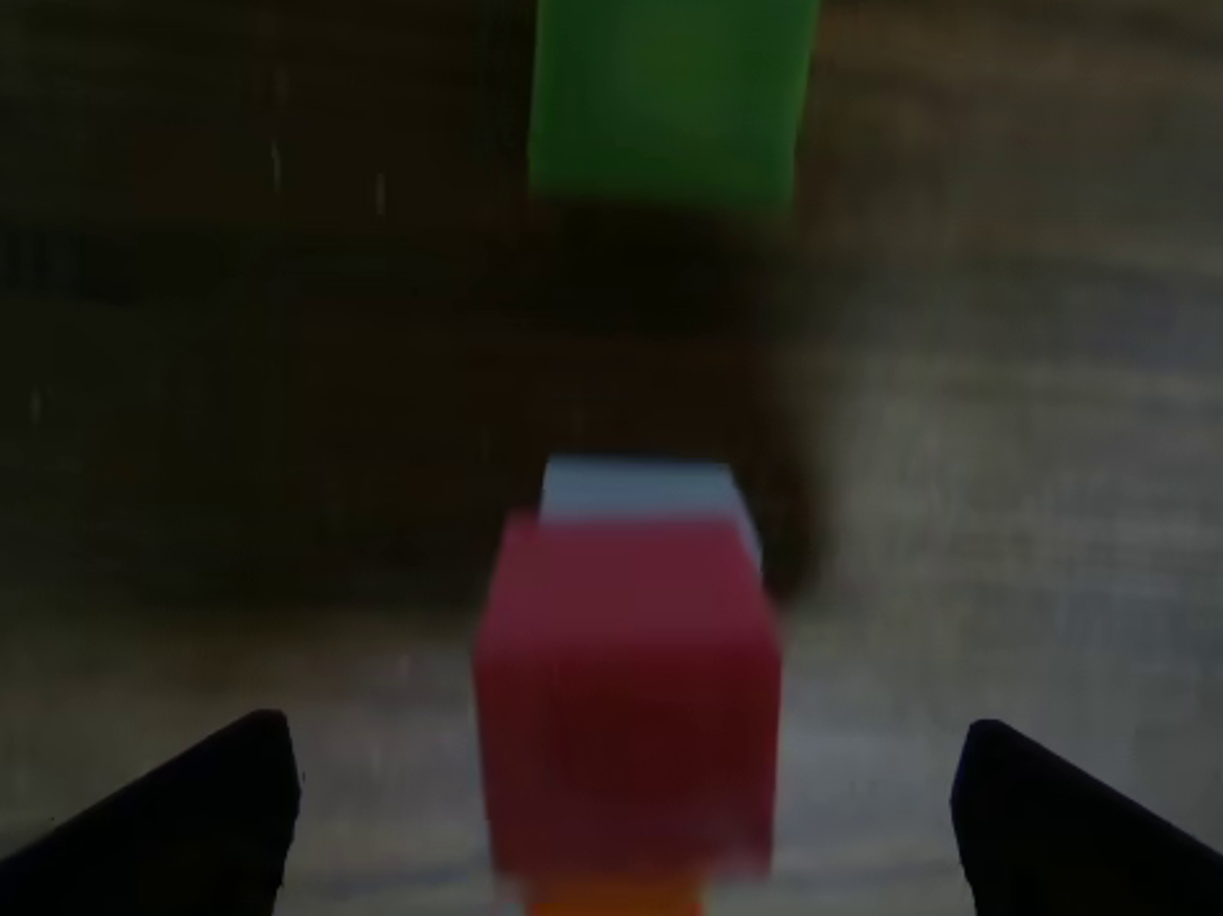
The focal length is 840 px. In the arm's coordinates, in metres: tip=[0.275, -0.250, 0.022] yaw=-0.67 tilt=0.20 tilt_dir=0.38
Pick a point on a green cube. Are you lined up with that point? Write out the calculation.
Green cube: at (670, 68)
Spot straight below the gripper: (609, 625)
Offset right in the picture ≈ 0.006 m
Offset up in the picture ≈ 0.075 m
Picture right, in the arm's axes = (cos(yaw), sin(yaw)) = (cos(-0.67), sin(-0.67)) = (0.784, -0.621)
Picture up, in the arm's axes = (-sin(yaw), cos(yaw)) = (0.621, 0.784)
Move = offset right × picture right + offset up × picture up = 0.006 × (0.784, -0.621) + 0.075 × (0.621, 0.784) = (0.051, 0.055) m
Goal = tip + move = (0.275, -0.250) + (0.051, 0.055) = (0.326, -0.195) m
Length of the move = √(0.051² + 0.055²) = 0.075 m
Lined up (within 0.02 m)? 0.075 ≥ 0.02, so no
